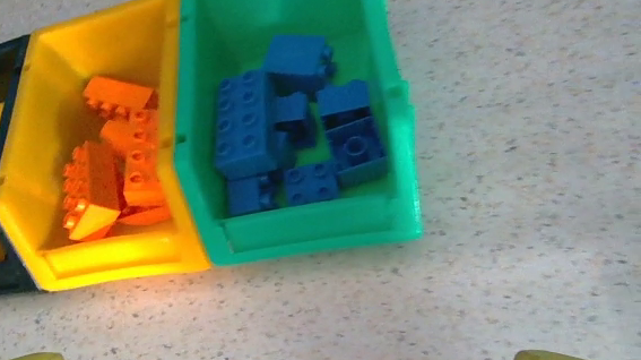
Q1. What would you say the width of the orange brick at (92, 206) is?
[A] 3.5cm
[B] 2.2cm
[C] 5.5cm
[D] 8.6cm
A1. A

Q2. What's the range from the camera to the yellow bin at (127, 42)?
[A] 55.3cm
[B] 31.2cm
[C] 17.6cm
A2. B

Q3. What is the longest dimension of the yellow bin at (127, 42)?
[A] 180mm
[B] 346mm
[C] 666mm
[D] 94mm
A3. A

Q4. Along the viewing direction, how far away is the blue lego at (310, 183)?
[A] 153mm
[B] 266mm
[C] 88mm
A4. B

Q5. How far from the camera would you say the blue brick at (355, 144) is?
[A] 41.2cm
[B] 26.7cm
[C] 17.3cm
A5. B

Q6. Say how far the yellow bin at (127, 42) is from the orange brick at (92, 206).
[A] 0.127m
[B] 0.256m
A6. A

